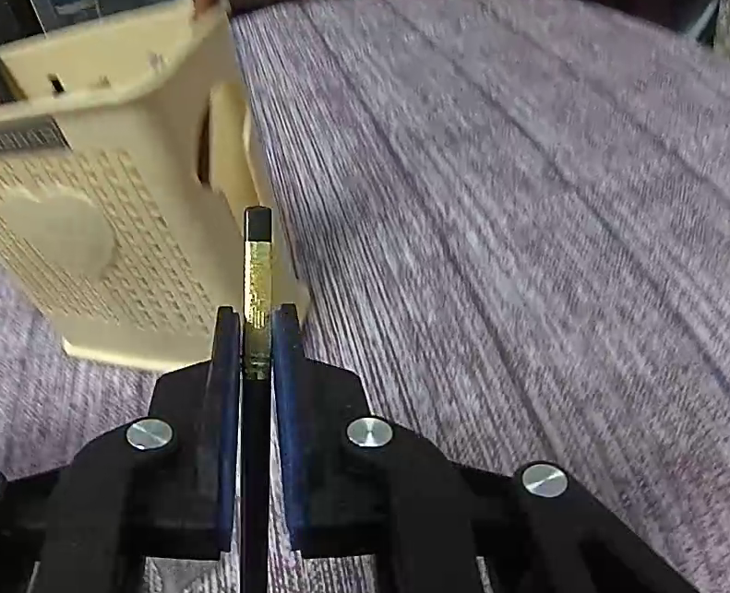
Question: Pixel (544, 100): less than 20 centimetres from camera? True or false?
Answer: False

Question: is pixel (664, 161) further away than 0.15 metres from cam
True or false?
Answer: True

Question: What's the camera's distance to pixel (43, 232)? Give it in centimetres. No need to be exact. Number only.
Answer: 20

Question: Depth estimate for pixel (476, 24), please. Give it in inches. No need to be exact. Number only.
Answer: 18

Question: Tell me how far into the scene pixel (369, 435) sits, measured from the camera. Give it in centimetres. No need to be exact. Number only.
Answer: 8

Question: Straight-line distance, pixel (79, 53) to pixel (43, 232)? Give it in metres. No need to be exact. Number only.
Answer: 0.08

